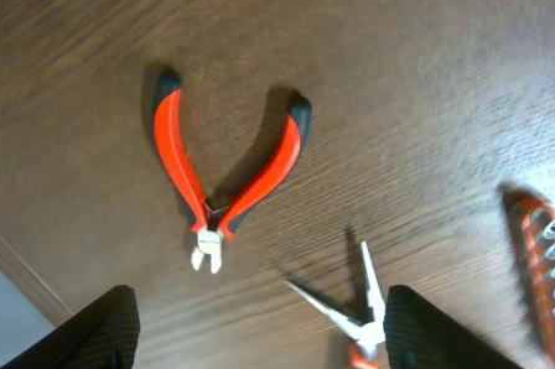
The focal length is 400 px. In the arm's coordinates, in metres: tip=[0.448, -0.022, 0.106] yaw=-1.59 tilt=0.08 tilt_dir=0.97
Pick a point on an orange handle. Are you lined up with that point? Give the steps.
Orange handle: pixel (274, 173)
Where the gripper would land: (272, 142)
Error right in the image: about 0.001 m
Error up in the image: about -0.011 m
Image right, in the arm's axes = (cos(yaw), sin(yaw)) = (cos(-1.59), sin(-1.59)) = (-0.019, -1.000)
Image up, in the arm's axes = (-sin(yaw), cos(yaw)) = (1.000, -0.019)
Move = error right * image right + error up * image up = 0.001 * (-0.019, -1.000) + (-0.011) * (1.000, -0.019) = (-0.011, -0.001) m
Goal = tip + move = (0.448, -0.022) + (-0.011, -0.001) = (0.437, -0.023) m
Length of the move = sqrt((-0.011)^2 + (-0.001)^2) = 0.011 m
Lined up (within 0.02 m)? 0.011 < 0.02, so yes
